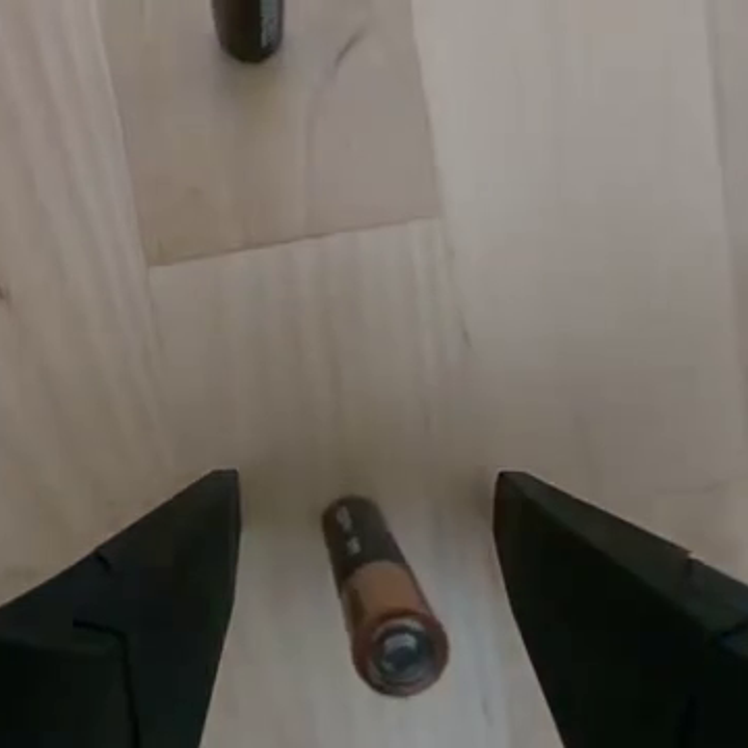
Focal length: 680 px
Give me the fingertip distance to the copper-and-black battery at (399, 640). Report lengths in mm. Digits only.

41

